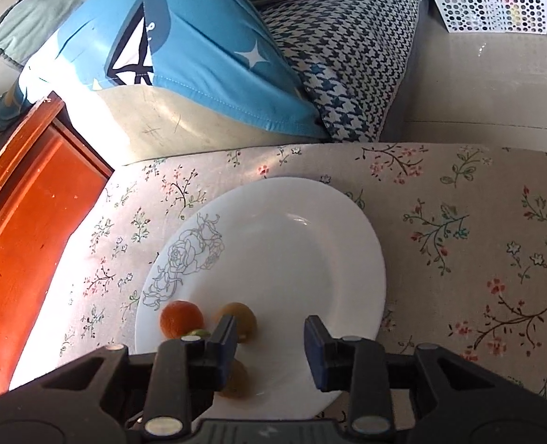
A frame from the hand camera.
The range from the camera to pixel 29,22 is 491 mm.
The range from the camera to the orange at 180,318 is 242 mm.
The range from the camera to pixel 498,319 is 168 mm.
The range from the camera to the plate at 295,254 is 256 mm.
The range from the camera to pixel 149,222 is 372 mm.
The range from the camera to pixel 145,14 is 246 mm.
